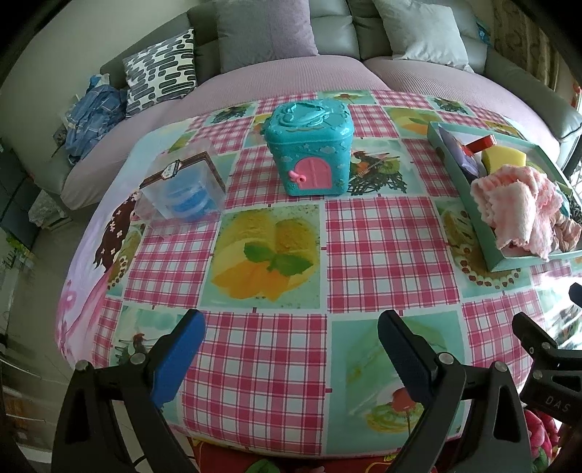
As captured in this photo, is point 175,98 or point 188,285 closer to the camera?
point 188,285

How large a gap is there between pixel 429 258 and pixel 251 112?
1.401 feet

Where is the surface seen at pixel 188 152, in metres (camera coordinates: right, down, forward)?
(-0.126, -0.122, 0.240)

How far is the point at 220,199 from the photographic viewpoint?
0.267 meters

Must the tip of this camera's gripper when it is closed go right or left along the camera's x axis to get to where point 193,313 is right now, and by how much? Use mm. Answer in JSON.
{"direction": "left", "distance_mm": 47}

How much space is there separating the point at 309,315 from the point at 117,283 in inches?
10.26

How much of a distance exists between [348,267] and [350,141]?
0.381ft

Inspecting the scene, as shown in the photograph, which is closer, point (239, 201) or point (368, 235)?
point (368, 235)

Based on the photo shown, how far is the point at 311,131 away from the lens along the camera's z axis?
0.171 m

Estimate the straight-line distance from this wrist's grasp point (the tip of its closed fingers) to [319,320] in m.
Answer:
0.057

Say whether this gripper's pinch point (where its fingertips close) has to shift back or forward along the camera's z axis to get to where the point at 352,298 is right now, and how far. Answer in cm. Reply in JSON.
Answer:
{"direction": "forward", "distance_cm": 5.0}

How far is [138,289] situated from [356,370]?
0.839 feet

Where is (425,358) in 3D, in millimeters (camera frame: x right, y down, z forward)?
(51, 40, 65)

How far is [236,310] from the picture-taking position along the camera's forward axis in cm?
19.4

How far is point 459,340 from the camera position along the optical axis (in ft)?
0.451

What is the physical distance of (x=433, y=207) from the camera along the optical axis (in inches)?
8.29

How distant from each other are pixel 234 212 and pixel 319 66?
2.147 ft

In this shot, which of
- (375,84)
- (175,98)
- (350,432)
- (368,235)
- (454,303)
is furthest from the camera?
(175,98)

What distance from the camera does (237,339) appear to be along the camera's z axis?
0.179 meters

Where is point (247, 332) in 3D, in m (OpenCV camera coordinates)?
(-0.036, 0.070, 0.181)

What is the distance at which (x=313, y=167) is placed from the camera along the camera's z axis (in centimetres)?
20.7

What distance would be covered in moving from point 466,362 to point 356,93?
0.502m

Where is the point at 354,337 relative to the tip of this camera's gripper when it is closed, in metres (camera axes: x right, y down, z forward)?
(0.051, 0.034, 0.032)

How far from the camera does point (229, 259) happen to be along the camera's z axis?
0.742 ft

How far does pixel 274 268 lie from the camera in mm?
210

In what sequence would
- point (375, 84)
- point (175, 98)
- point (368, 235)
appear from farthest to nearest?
point (175, 98)
point (375, 84)
point (368, 235)

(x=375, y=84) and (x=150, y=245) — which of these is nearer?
(x=150, y=245)
